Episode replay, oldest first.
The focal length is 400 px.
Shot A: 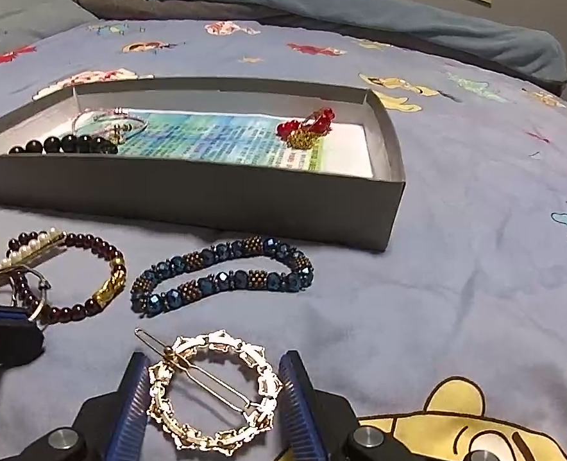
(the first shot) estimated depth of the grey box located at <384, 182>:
16.4cm
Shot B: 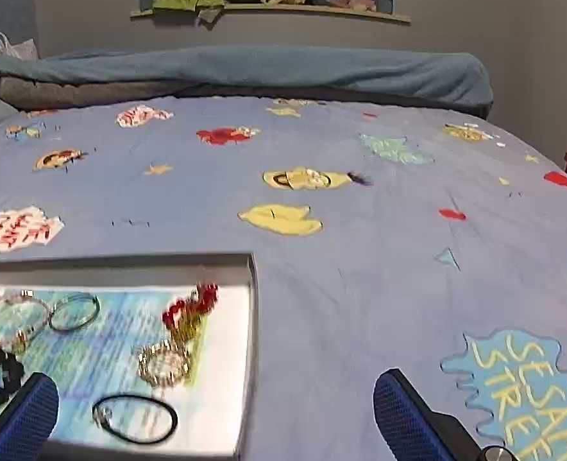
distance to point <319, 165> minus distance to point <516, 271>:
25.7cm
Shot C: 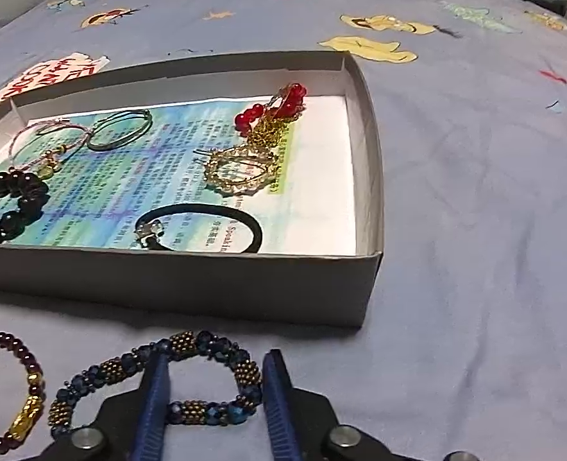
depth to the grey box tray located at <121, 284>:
13.0cm
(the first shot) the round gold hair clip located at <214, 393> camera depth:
11.3cm
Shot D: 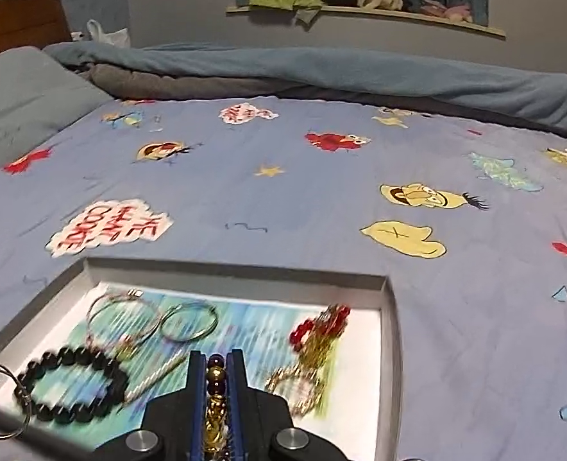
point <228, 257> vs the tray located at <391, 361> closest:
The tray located at <391, 361>
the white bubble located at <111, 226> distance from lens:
46.6cm
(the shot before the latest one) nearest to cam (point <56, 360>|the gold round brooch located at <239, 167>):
Point <56, 360>
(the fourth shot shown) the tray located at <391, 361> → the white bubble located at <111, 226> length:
37.6cm
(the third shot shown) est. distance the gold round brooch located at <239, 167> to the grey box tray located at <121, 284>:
10.1cm
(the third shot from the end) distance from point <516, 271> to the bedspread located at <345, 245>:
19.9cm
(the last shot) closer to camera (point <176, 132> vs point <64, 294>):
Point <64, 294>
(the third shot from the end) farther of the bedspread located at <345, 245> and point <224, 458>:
The bedspread located at <345, 245>
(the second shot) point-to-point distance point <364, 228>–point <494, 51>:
234.1cm
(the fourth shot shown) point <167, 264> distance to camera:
34.2cm
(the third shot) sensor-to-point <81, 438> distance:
6.8cm
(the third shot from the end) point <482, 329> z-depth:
30.1cm
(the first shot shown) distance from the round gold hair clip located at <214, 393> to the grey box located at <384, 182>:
10.8cm
